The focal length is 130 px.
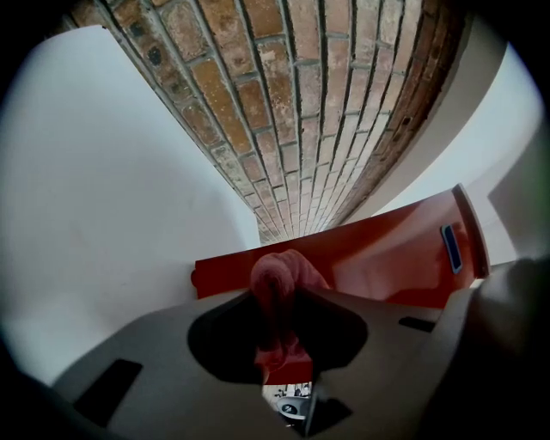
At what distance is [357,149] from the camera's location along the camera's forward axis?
1.188 ft

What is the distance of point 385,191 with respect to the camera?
0.52 meters

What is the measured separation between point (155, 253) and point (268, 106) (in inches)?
12.59

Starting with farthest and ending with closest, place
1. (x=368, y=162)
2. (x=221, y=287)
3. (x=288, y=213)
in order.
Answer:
(x=288, y=213) → (x=368, y=162) → (x=221, y=287)

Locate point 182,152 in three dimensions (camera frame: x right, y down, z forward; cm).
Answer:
(-17.9, -13.4, 20.5)

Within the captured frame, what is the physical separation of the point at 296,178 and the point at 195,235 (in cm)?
38.8

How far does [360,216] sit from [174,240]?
3.278ft

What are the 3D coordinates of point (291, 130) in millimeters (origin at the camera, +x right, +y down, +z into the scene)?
(43, -223, 278)

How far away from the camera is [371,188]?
647 mm

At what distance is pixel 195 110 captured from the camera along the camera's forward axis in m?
0.18

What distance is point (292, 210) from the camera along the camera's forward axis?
72.7cm

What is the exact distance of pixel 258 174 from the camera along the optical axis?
1.332 ft

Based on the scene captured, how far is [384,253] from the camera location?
127 mm

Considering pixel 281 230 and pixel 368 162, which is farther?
pixel 281 230

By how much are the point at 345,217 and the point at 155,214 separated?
1.23 m

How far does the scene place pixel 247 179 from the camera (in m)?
0.42

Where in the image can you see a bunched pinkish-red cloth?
(279, 268)

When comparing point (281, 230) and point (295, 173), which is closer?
point (295, 173)
